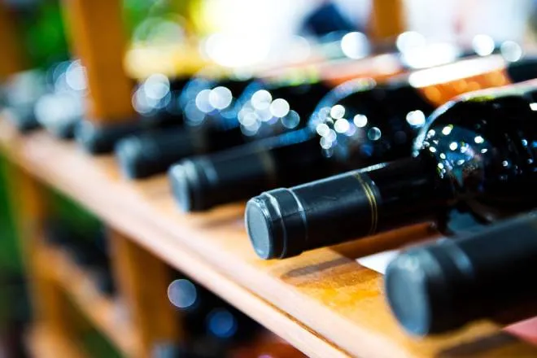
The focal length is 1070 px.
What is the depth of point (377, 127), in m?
0.54
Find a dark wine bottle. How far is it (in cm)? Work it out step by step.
Pixel: (233, 116)
Edge pixels: (120, 160), (399, 67)
Span in the image = √((399 − 120)² + (160 − 67)²) = 294 px
True span ≈ 17.7 cm
Distance = focal length × true span ÷ span in the image = 1070 × 17.7 ÷ 294 = 64.4 cm
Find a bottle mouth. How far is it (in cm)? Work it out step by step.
Pixel: (420, 293)
Edge pixels: (405, 252), (434, 333)
Span in the image = √((434 − 405)² + (333 − 252)²) = 86 px
True span ≈ 3.2 cm
Distance = focal length × true span ÷ span in the image = 1070 × 3.2 ÷ 86 = 39.8 cm
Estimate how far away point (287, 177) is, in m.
0.55
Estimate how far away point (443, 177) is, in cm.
48.1
